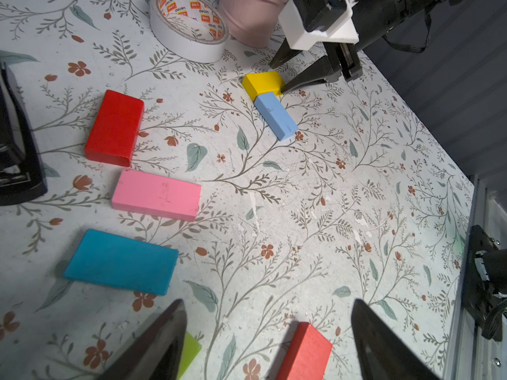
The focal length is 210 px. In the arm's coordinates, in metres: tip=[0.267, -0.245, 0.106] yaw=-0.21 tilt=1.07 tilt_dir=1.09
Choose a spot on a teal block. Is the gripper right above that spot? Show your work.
Teal block: at (120, 261)
Where the gripper would land: (217, 316)
Offset right in the image ~ -0.073 m
Offset up in the image ~ 0.029 m
Image right, in the arm's axes = (cos(yaw), sin(yaw)) = (cos(-0.21), sin(-0.21)) = (0.978, -0.208)
Image up, in the arm's axes = (-sin(yaw), cos(yaw)) = (0.208, 0.978)
Move = offset right * image right + offset up * image up = -0.073 * (0.978, -0.208) + 0.029 * (0.208, 0.978) = (-0.065, 0.044) m
Target = tip + move = (0.267, -0.245) + (-0.065, 0.044) = (0.202, -0.201) m
Distance to move = sqrt((-0.065)**2 + 0.044**2) = 0.078 m
Lined up (within 0.02 m)? 0.078 >= 0.02, so no
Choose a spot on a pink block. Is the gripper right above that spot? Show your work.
Pink block: at (156, 195)
Where the gripper would land: (217, 316)
Offset right in the image ~ -0.062 m
Offset up in the image ~ 0.078 m
Image right, in the arm's axes = (cos(yaw), sin(yaw)) = (cos(-0.21), sin(-0.21)) = (0.978, -0.208)
Image up, in the arm's axes = (-sin(yaw), cos(yaw)) = (0.208, 0.978)
Move = offset right * image right + offset up * image up = -0.062 * (0.978, -0.208) + 0.078 * (0.208, 0.978) = (-0.044, 0.089) m
Target = tip + move = (0.267, -0.245) + (-0.044, 0.089) = (0.223, -0.156) m
Distance to move = sqrt((-0.044)**2 + 0.089**2) = 0.099 m
Lined up (within 0.02 m)? 0.099 >= 0.02, so no
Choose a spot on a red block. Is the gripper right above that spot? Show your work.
Red block: at (114, 128)
Where the gripper would land: (217, 316)
Offset right in the image ~ -0.105 m
Offset up in the image ~ 0.125 m
Image right, in the arm's axes = (cos(yaw), sin(yaw)) = (cos(-0.21), sin(-0.21)) = (0.978, -0.208)
Image up, in the arm's axes = (-sin(yaw), cos(yaw)) = (0.208, 0.978)
Move = offset right * image right + offset up * image up = -0.105 * (0.978, -0.208) + 0.125 * (0.208, 0.978) = (-0.077, 0.144) m
Target = tip + move = (0.267, -0.245) + (-0.077, 0.144) = (0.190, -0.101) m
Distance to move = sqrt((-0.077)**2 + 0.144**2) = 0.163 m
Lined up (within 0.02 m)? 0.163 >= 0.02, so no
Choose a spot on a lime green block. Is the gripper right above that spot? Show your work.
Lime green block: at (189, 350)
Where the gripper would land: (217, 316)
Offset right in the image ~ -0.019 m
Offset up in the image ~ -0.018 m
Image right, in the arm's axes = (cos(yaw), sin(yaw)) = (cos(-0.21), sin(-0.21)) = (0.978, -0.208)
Image up, in the arm's axes = (-sin(yaw), cos(yaw)) = (0.208, 0.978)
Move = offset right * image right + offset up * image up = -0.019 * (0.978, -0.208) + (-0.018) * (0.208, 0.978) = (-0.022, -0.014) m
Target = tip + move = (0.267, -0.245) + (-0.022, -0.014) = (0.245, -0.259) m
Distance to move = sqrt((-0.022)**2 + (-0.014)**2) = 0.026 m
Lined up (within 0.02 m)? 0.026 >= 0.02, so no
